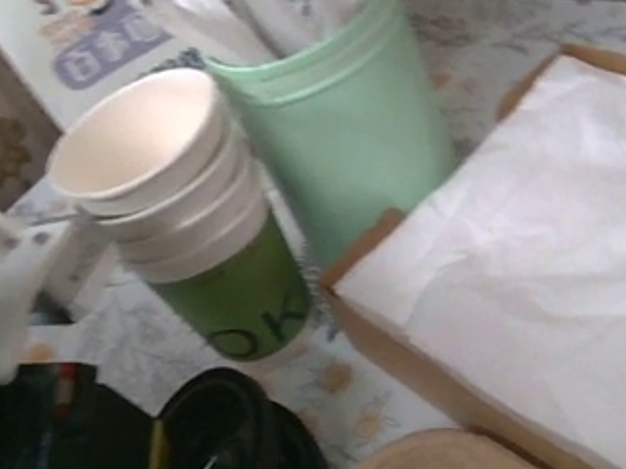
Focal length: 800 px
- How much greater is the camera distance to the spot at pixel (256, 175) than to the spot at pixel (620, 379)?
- That's about 7.2 cm.
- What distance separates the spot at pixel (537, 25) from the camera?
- The spot at pixel (537, 25) sits about 58.3 cm away.
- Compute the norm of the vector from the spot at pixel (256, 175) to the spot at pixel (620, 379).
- It's about 18.8 cm.
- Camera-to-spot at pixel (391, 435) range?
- The camera is 39.2 cm from the spot at pixel (391, 435).
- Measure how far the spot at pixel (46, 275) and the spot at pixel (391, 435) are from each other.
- Somewhere around 18.3 cm.
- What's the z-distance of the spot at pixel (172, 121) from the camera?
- It's about 38.3 cm away.
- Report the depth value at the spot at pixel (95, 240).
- It's about 35.1 cm away.
